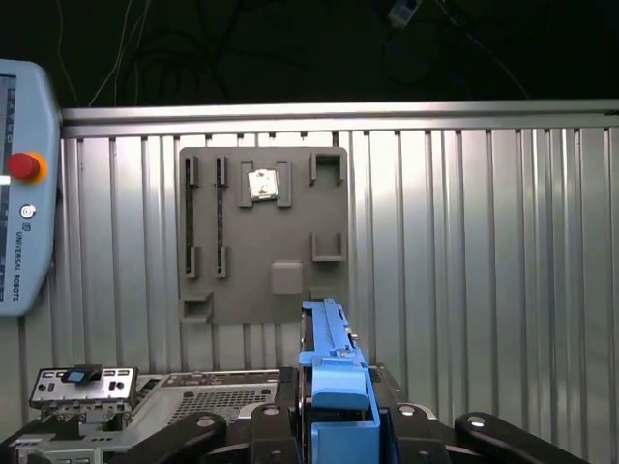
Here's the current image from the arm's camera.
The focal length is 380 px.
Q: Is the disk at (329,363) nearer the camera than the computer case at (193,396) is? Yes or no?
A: yes
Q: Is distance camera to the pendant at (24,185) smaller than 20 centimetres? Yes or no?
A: no
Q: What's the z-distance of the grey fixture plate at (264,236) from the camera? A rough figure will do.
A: 47 centimetres
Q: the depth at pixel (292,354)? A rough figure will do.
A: 49 centimetres
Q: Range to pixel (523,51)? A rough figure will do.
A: 135 centimetres
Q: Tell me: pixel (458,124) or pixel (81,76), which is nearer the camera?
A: pixel (458,124)
